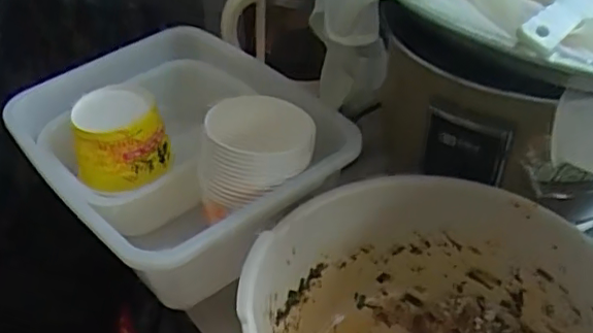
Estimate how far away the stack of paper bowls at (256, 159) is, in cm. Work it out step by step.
Edges: (223, 99), (223, 218)
Actual size ≈ 12.8 cm
Size in the image = 218 − 99 = 119 px
Focal length ≈ 620 px
Distance from the camera = focal length × actual size ÷ size in the image = 620 × 12.8 ÷ 119 = 66.7 cm
